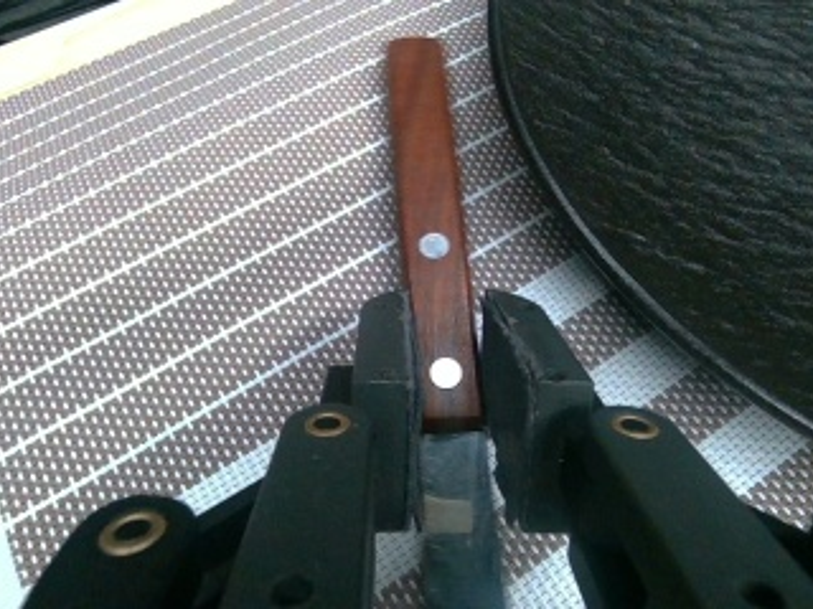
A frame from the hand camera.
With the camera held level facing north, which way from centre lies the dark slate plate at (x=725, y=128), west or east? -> East
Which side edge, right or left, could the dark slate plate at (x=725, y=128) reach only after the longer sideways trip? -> Left
